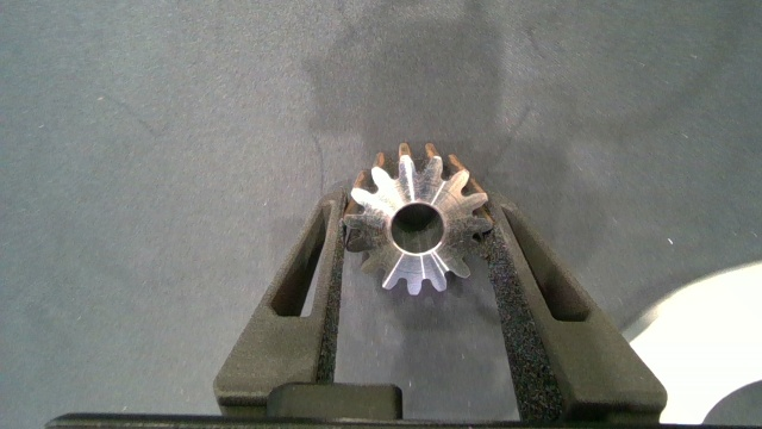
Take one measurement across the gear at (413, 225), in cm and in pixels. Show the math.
Physical span ≈ 4.3 cm
Edges: (385, 288), (442, 163)
Apparent span = sqrt((442 - 385)^2 + (288 - 163)^2) = 137 px
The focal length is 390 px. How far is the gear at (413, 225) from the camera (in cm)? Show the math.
Distance = focal length * physical span / apparent span = 390 * 4.3 / 137 = 12.2 cm
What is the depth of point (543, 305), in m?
0.080
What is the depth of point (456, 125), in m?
0.127
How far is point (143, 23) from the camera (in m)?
0.122
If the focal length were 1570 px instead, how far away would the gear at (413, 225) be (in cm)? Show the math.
Distance = focal length * physical span / apparent span = 1570 * 4.3 / 137 = 49.3 cm
